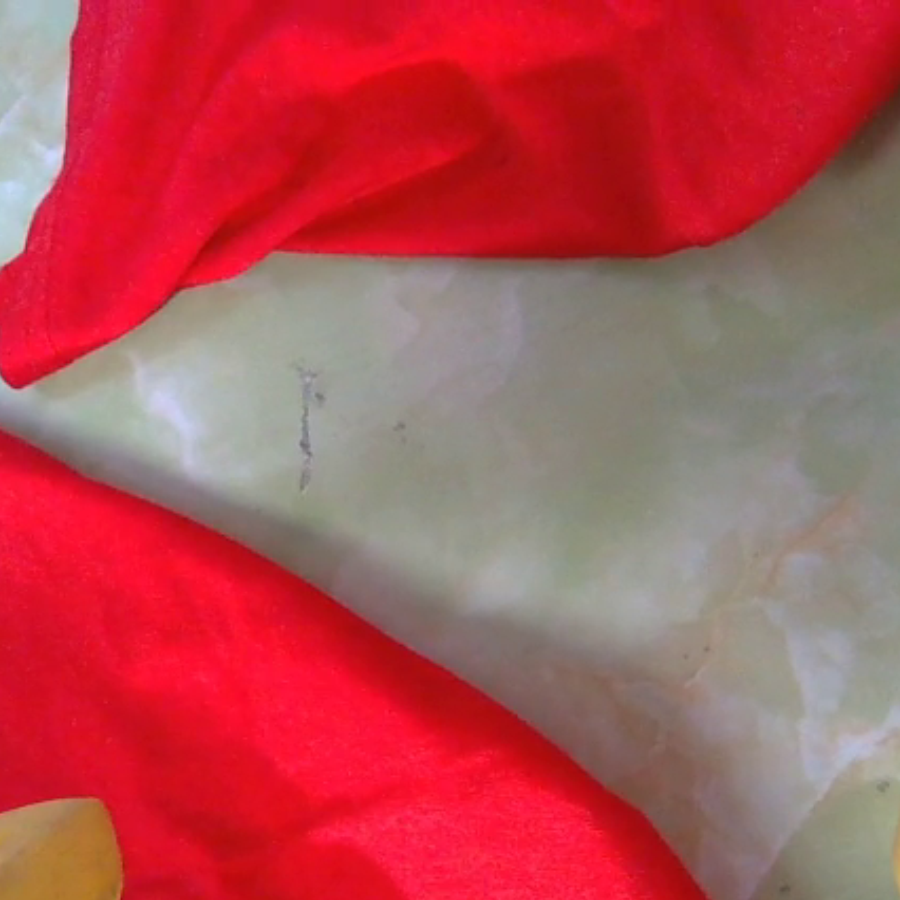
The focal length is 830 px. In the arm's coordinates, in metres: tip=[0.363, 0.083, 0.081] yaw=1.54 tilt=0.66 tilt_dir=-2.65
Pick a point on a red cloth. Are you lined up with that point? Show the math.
Red cloth: at (349, 835)
Going straight down, the gripper lands at: (633, 740)
Error right in the image ≈ -0.058 m
Error up in the image ≈ -0.021 m
Image right, in the arm's axes = (cos(yaw), sin(yaw)) = (cos(1.54), sin(1.54)) = (0.031, 1.000)
Image up, in the arm's axes = (-sin(yaw), cos(yaw)) = (-1.000, 0.031)
Move = error right × image right + error up × image up = -0.058 × (0.031, 1.000) + (-0.021) × (-1.000, 0.031) = (0.019, -0.059) m
Goal = tip + move = (0.363, 0.083) + (0.019, -0.059) = (0.382, 0.024) m
Distance to move = √(0.019² + (-0.059)²) = 0.062 m
Lined up (within 0.02 m)? 0.062 ≥ 0.02, so no
